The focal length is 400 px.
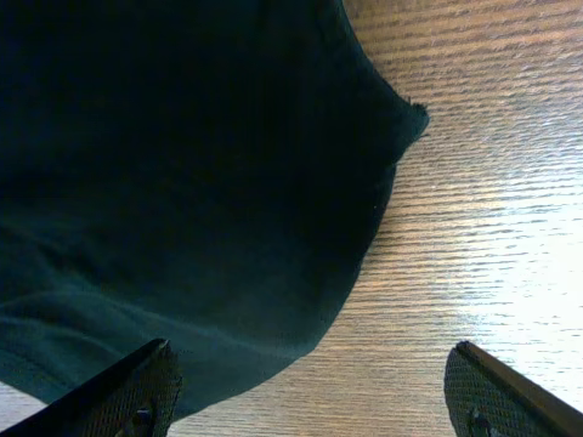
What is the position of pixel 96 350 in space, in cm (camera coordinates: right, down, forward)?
(-7.2, 4.9, 14.9)

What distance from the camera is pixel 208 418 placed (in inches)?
6.36

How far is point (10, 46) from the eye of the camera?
11.8cm

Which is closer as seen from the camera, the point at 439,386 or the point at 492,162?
the point at 492,162

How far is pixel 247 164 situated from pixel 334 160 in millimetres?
26

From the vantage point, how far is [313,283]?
0.123 m

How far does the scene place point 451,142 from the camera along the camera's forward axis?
0.106 metres

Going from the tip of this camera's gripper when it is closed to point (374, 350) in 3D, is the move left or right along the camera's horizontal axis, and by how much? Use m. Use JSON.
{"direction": "right", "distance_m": 0.024}

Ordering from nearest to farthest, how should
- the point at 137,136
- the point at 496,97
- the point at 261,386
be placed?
the point at 496,97
the point at 137,136
the point at 261,386

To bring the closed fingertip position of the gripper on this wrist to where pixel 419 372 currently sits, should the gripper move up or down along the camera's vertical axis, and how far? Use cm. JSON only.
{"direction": "down", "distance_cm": 1.8}

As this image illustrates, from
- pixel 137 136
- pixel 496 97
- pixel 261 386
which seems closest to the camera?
pixel 496 97

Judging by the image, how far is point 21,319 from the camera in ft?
0.476

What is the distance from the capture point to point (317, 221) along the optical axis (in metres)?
0.117

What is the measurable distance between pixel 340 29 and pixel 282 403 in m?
0.130

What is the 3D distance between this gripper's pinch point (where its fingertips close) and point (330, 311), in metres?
0.033

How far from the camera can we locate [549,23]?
9.1cm

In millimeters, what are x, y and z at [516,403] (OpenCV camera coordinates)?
(38, 31, 64)

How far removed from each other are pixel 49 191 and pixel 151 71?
0.053 meters

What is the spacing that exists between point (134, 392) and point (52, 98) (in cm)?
9.1

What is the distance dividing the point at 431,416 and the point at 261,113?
0.394 feet

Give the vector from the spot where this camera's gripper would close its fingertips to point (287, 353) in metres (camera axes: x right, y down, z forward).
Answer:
(-0.006, 0.011, 0.037)

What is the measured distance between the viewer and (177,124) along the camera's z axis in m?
0.116

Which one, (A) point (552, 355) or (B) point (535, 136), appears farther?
(A) point (552, 355)

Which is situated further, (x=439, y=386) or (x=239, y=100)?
(x=439, y=386)

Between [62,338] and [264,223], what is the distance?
0.091 m

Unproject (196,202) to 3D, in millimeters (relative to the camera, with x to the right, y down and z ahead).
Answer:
(-29, -5, 122)

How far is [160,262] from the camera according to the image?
0.425ft
